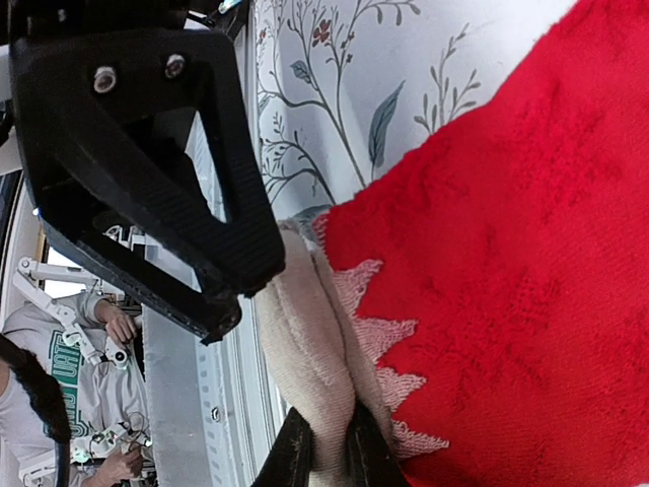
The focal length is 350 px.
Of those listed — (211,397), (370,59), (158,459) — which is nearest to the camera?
(370,59)

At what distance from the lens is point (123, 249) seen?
0.097 m

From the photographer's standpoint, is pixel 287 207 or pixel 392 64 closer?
pixel 392 64

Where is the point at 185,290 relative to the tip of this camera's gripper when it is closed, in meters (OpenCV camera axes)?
(-0.045, -0.037, 0.006)

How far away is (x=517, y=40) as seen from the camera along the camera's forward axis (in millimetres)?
67

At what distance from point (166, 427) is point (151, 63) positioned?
1.402 ft

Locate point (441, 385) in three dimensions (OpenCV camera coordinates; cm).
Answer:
(2.7, 3.4, 7.3)

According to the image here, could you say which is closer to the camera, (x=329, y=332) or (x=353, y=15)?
(x=329, y=332)

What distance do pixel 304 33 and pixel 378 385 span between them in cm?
16.5

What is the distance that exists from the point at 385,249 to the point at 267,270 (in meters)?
0.032

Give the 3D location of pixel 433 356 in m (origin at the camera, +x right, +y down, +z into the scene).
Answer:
(0.025, 0.027, 0.076)

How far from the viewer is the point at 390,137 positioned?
0.102 metres

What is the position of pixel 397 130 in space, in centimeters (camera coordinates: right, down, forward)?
(2.2, -3.4, 10.0)

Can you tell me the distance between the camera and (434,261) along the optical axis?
0.081m

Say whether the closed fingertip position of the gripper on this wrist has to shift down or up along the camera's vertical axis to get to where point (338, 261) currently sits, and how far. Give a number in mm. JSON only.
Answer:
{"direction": "up", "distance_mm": 47}

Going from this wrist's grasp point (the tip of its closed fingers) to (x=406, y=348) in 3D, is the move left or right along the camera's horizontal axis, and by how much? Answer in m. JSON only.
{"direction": "right", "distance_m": 0.018}

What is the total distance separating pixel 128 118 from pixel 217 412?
0.175 m

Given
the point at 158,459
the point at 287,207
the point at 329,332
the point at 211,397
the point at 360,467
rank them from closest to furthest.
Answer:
1. the point at 360,467
2. the point at 329,332
3. the point at 287,207
4. the point at 211,397
5. the point at 158,459

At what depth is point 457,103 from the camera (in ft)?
0.269

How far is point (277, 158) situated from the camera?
16.3 centimetres

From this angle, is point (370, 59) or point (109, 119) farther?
point (370, 59)

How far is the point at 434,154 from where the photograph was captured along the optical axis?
8.5 centimetres

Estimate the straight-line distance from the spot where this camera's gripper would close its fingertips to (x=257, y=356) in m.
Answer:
0.077

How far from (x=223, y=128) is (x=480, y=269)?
0.073 meters

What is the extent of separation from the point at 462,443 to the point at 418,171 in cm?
6.9

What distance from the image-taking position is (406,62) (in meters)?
0.098

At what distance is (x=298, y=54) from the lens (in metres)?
0.160
